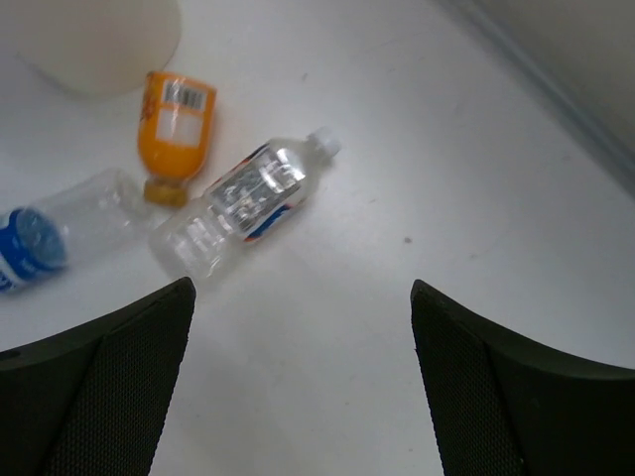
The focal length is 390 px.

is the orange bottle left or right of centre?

left

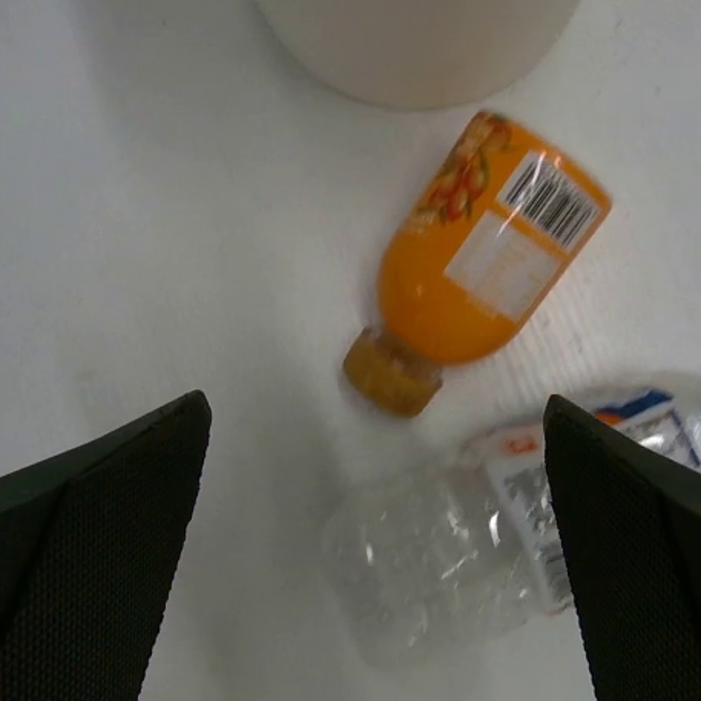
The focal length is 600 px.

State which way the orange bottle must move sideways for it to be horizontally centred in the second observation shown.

left

